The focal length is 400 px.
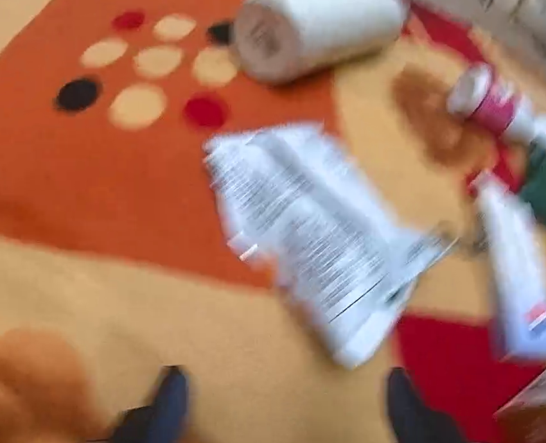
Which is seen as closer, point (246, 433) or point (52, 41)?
point (246, 433)

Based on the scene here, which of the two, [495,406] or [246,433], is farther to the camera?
[495,406]

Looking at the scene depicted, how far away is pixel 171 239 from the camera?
178mm

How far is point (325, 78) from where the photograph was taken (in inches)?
11.40

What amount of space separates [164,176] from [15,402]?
0.422ft

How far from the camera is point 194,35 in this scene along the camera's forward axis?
28.0cm

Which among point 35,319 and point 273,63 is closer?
point 35,319

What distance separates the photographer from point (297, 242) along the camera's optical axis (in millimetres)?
178

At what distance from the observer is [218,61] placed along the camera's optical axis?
266 mm

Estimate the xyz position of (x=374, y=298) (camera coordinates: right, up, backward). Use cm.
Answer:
(4.2, -3.1, -15.7)

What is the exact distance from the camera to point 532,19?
1.139 metres

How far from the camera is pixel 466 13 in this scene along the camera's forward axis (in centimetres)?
96.0

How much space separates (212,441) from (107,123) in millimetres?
175

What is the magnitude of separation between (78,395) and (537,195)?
1.120ft

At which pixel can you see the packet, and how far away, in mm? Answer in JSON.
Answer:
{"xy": [324, 234], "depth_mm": 176}

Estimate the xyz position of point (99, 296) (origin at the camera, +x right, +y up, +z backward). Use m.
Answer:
(-0.073, -0.029, -0.152)

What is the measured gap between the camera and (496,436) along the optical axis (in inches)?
6.38

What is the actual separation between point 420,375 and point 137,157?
0.181 metres
